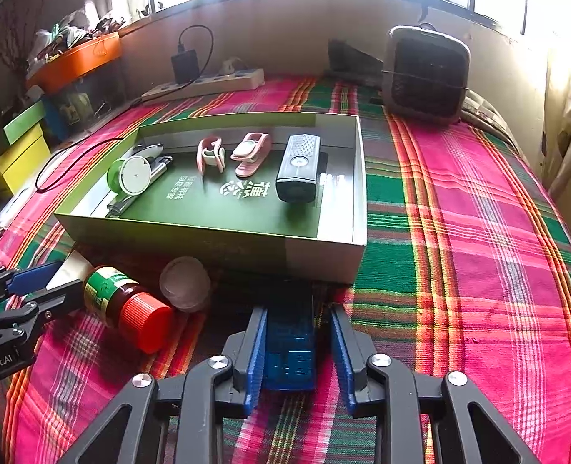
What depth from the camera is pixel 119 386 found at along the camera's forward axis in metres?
0.101

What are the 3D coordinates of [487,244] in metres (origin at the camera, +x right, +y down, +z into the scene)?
(0.151, 0.007, 0.148)

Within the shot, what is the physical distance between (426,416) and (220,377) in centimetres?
9.6

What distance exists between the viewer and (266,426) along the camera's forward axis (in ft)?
0.297

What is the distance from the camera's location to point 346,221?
169mm

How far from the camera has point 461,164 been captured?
222mm

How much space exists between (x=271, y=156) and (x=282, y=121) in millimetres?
35

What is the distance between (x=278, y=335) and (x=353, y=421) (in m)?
0.054

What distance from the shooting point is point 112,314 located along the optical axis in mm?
103

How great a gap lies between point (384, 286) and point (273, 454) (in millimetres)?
106

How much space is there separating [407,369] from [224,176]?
0.195 meters

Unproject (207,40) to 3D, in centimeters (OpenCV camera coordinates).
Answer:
(-17.4, -42.3, 43.0)

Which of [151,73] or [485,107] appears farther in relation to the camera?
[151,73]

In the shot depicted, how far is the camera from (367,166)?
0.215m

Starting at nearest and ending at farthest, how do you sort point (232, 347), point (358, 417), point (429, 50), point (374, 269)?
point (358, 417), point (232, 347), point (374, 269), point (429, 50)

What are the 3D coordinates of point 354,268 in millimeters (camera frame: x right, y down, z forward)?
(35, 18, 126)

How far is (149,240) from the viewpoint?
14.3 cm

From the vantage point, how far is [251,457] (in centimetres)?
8.0

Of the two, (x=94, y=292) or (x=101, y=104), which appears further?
(x=101, y=104)

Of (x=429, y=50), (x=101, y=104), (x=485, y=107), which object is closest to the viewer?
(x=429, y=50)

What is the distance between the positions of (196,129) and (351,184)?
0.543ft

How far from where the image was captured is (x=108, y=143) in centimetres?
32.3

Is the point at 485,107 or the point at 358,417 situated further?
the point at 485,107
